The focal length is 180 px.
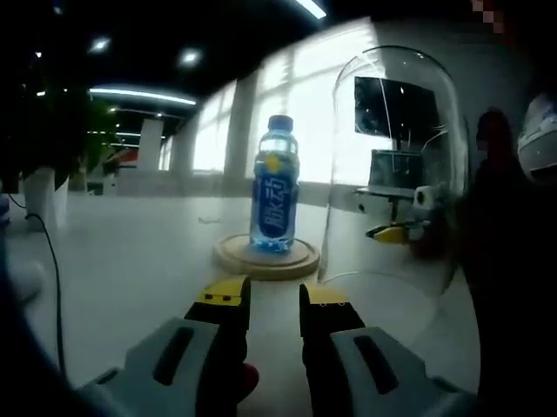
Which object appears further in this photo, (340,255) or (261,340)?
(340,255)

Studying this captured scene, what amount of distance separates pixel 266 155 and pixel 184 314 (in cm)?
22.3

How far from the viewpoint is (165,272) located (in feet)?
0.641

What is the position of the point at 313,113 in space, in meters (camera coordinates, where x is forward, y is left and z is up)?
(1.598, -0.295, 0.857)

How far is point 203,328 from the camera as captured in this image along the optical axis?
5.5 centimetres

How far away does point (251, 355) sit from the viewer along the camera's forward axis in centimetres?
9.8

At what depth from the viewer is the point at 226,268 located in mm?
241

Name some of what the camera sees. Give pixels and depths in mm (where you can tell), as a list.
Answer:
- clear glass dome cover (397, 173)
- blue plastic Mizone bottle (275, 184): 256 mm

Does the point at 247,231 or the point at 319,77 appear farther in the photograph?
the point at 319,77

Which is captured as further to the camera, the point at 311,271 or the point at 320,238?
the point at 320,238

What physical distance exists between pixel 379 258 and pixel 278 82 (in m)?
2.277

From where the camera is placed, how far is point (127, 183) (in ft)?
2.520

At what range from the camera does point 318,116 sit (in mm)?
1565

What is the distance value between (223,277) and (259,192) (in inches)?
5.07

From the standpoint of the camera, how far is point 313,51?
153.4 centimetres

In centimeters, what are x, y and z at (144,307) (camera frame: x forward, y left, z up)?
(11.7, 13.2, -10.0)

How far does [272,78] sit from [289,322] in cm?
251.3

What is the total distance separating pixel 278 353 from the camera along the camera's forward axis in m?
0.103
